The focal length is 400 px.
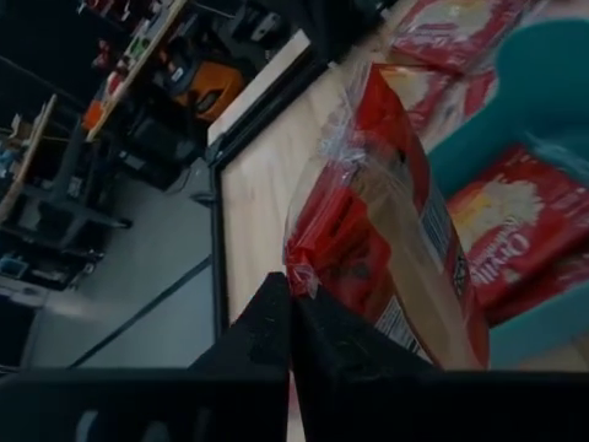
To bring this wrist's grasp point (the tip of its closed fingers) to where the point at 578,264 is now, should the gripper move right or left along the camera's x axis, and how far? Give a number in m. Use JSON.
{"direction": "right", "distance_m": 0.200}

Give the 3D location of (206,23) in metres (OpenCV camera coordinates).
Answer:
(-0.731, -1.633, 3.242)

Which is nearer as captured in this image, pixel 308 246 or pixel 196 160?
pixel 308 246

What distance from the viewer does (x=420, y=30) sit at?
1.777 ft

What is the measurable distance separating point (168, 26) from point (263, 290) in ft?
10.174

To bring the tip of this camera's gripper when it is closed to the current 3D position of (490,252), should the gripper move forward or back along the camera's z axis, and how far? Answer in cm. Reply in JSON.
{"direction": "forward", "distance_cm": 21.6}

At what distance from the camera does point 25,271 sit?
385.7 cm

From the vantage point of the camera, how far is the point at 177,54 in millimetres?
2814

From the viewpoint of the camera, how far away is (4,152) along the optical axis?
3.773 meters

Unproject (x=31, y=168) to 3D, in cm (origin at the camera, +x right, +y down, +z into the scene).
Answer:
(-255.2, -50.7, 361.6)

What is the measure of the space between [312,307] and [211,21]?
3620mm

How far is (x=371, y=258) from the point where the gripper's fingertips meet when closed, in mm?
26

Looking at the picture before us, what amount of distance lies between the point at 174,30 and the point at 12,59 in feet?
6.967

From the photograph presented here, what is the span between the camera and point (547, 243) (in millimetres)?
301

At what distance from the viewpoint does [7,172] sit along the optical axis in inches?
140.82

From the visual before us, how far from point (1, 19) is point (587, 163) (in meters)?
4.803

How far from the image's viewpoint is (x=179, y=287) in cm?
258.7

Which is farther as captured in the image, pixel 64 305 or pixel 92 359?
pixel 64 305

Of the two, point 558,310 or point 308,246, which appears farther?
point 558,310

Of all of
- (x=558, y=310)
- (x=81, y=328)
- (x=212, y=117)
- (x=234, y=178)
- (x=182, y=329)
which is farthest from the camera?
(x=81, y=328)

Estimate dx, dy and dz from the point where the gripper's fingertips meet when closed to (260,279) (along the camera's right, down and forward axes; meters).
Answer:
(-0.051, 0.067, 0.479)

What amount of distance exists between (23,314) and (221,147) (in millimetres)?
4920

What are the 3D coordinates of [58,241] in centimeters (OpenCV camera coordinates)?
(-237.2, 20.4, 377.0)

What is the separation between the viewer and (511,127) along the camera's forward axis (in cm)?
35.8

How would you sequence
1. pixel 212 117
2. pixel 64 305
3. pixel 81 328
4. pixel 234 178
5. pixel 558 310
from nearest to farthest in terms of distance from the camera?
1. pixel 558 310
2. pixel 234 178
3. pixel 212 117
4. pixel 81 328
5. pixel 64 305

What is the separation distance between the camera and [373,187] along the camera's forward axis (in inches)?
4.75

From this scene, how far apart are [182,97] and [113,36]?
1.086m
